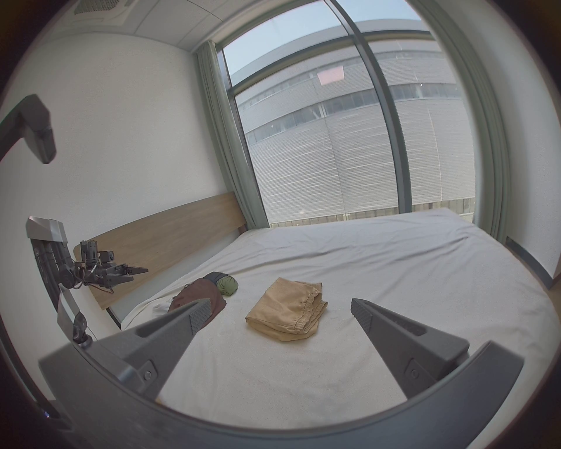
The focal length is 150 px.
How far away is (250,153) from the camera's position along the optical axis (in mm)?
1557

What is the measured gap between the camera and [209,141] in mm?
1466

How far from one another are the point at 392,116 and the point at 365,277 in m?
1.193

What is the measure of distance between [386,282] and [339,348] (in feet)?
1.023

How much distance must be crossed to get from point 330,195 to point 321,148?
17.30 inches

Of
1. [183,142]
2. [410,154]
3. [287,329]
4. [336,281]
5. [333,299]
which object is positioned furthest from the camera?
[183,142]

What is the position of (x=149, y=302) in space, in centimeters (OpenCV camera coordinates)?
(-77.7, 46.0, 66.6)

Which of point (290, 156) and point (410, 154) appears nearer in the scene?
point (410, 154)

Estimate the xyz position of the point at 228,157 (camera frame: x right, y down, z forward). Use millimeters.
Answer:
(-539, -695, 1456)

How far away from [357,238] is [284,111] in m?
1.328

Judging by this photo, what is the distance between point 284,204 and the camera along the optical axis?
157.8cm

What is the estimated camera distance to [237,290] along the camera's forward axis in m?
0.699

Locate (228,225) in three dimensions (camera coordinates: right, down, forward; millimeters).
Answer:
(-526, 8, 1488)

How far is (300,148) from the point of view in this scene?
133.7cm

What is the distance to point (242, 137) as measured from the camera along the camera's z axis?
1.486m

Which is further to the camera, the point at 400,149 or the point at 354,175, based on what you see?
the point at 354,175

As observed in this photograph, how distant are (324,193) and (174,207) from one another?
1302 millimetres

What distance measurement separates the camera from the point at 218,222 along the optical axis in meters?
1.402

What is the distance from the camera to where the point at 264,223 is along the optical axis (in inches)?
64.66

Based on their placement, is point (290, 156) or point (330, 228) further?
point (290, 156)

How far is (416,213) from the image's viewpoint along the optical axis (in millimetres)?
932

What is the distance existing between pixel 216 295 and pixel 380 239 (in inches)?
36.47

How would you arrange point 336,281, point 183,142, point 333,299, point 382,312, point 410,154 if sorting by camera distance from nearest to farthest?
1. point 382,312
2. point 333,299
3. point 336,281
4. point 410,154
5. point 183,142
